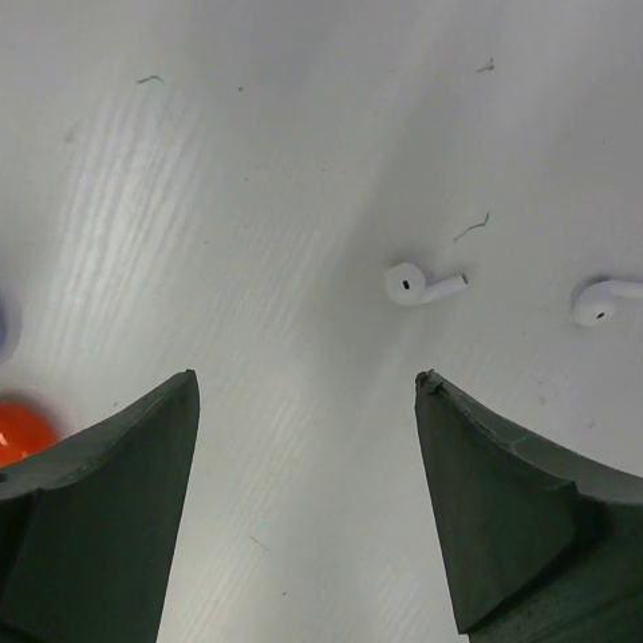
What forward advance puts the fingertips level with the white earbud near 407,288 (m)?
0.065 m
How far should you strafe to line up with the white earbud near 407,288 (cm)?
right: 4.1 cm
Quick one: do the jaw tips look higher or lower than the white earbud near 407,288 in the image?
lower
